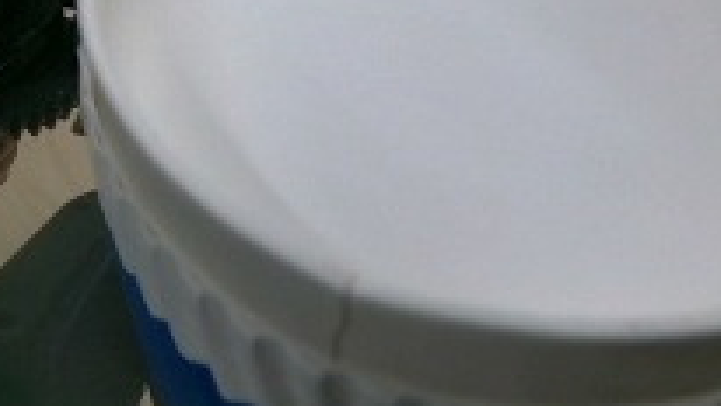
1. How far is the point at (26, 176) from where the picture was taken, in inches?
It's roughly 19.2in from the lens.
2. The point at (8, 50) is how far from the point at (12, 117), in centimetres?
It comes to 1.3cm.
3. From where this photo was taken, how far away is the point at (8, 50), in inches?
About 4.9in from the camera.
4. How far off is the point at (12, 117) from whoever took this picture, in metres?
It's 0.132m away.
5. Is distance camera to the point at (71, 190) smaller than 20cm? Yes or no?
No
